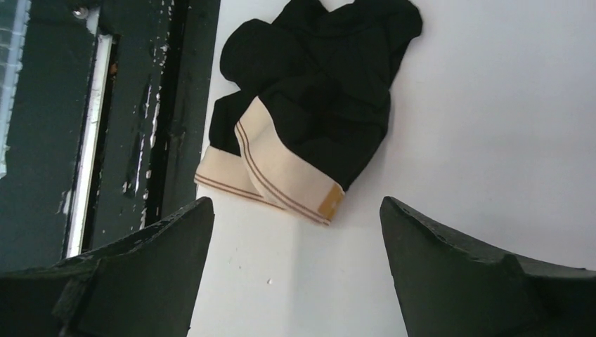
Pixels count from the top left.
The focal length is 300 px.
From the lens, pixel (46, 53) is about 25.0 cm away.
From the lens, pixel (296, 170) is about 19.3 cm away.
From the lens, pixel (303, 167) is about 19.3 cm away.
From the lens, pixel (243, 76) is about 23.6 cm away.
